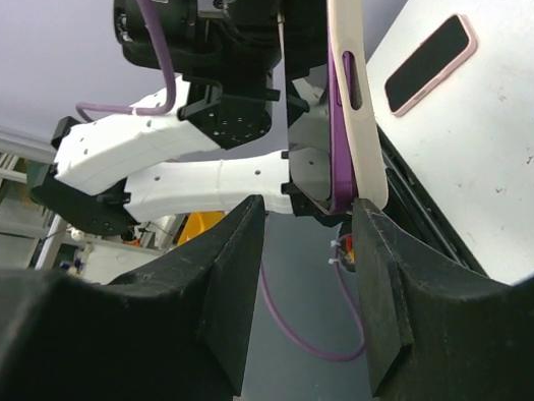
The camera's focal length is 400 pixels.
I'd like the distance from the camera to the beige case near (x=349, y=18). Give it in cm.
13.2 cm

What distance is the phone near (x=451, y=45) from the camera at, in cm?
51.3 cm

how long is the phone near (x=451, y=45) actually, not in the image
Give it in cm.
15.1 cm

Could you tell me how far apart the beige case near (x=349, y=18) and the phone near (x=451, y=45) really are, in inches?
16.7 in

